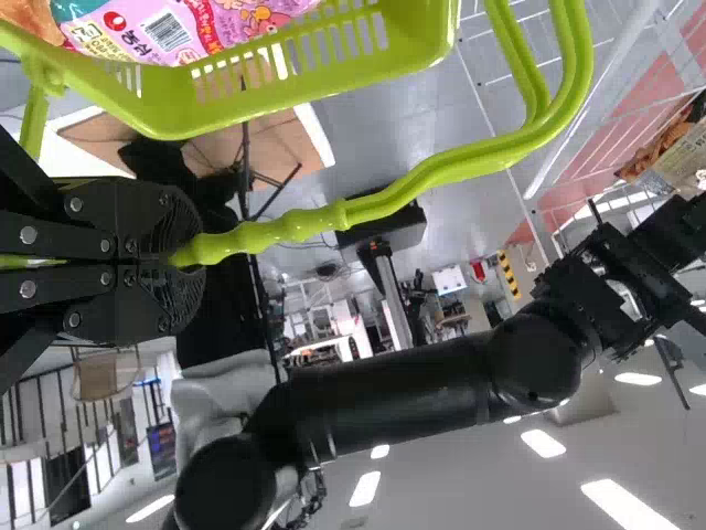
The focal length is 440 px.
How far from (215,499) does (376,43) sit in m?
0.375

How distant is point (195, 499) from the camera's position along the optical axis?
31.9cm

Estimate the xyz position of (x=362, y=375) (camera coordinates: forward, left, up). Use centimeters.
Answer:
(36.3, -0.8, -9.7)

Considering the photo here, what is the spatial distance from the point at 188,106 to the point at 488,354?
327mm

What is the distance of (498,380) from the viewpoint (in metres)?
0.342

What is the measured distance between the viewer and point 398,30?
347mm

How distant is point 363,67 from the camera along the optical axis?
357 mm

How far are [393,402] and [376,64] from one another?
0.276 m

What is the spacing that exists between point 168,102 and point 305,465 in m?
0.323

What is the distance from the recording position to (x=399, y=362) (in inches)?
14.45

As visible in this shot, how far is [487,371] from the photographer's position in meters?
0.349

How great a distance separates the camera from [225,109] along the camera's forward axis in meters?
0.371

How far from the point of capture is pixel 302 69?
36.1 centimetres

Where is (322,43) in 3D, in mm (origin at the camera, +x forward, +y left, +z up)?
(356, 24, 180)

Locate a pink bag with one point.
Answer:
(166, 32)
